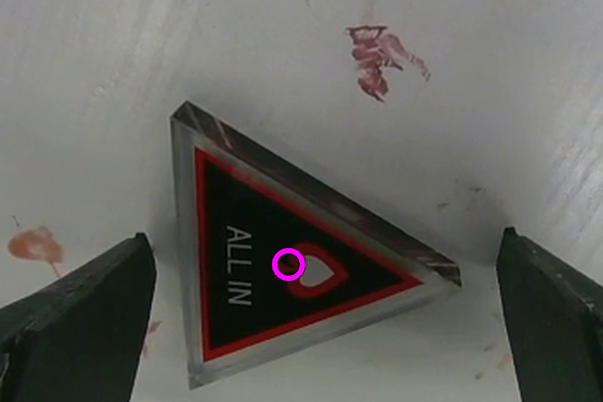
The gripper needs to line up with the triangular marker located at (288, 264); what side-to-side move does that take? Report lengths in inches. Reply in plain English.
Just about 0.3 in left.
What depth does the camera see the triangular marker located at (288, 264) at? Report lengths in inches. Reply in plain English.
Somewhere near 5.8 in.
